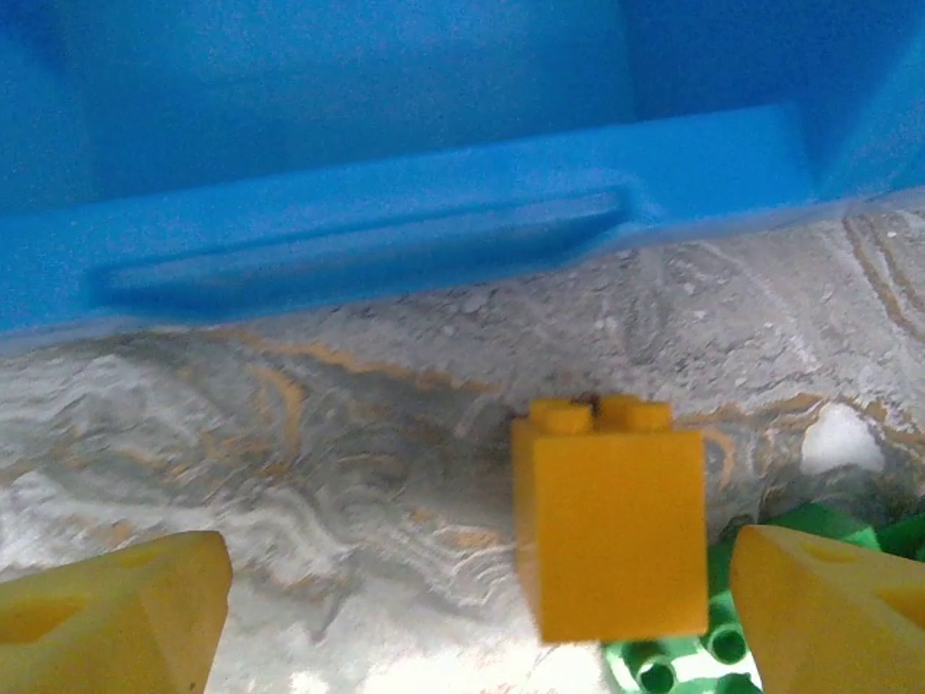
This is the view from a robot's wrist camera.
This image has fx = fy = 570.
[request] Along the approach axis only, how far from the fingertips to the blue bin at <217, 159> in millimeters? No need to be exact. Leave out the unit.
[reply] 63
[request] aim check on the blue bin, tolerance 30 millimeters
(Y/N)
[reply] N.
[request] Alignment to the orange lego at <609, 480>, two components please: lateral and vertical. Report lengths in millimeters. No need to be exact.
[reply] right by 24, up by 5
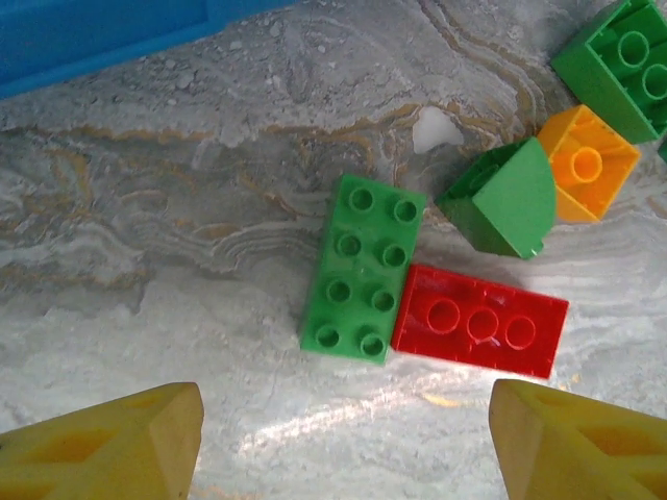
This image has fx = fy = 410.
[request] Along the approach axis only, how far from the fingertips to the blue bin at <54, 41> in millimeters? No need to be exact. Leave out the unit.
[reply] 50
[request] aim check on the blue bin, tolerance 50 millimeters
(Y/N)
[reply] N.
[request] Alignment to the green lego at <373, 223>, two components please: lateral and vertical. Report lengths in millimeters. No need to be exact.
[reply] right by 10, up by 19
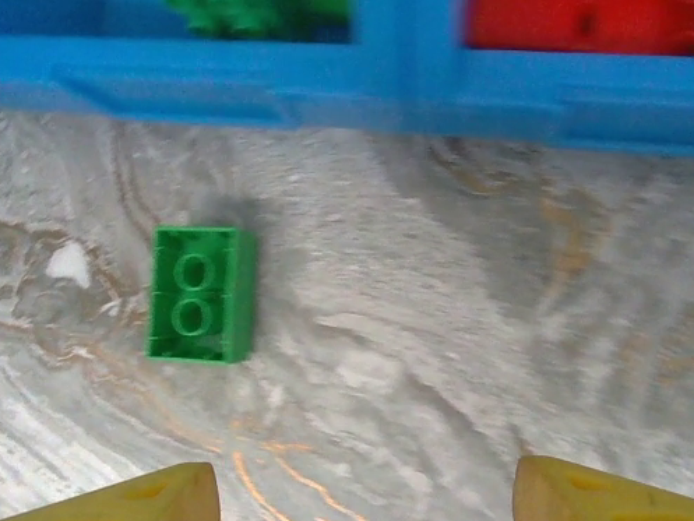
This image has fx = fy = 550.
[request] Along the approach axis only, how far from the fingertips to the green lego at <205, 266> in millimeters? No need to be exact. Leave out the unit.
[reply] 114
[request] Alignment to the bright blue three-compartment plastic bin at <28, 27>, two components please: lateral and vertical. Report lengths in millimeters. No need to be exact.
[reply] left by 121, up by 71
